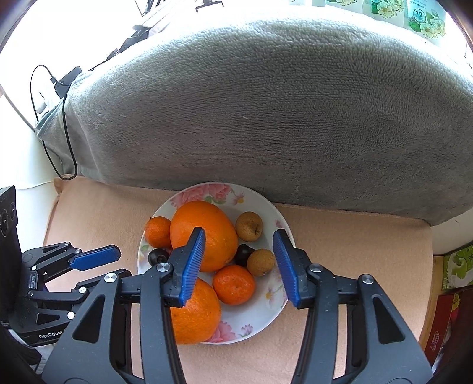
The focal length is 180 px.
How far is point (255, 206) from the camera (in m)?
0.187
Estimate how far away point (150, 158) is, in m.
0.154
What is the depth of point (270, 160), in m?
0.126
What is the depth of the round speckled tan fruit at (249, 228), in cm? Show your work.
Physical span ≈ 3.0 cm
Edge pixels: (249, 211), (249, 241)
Apparent span = 241 - 211 = 30 px
Depth = focal length * physical span / apparent span = 180 * 3.0 / 30 = 18.0 cm
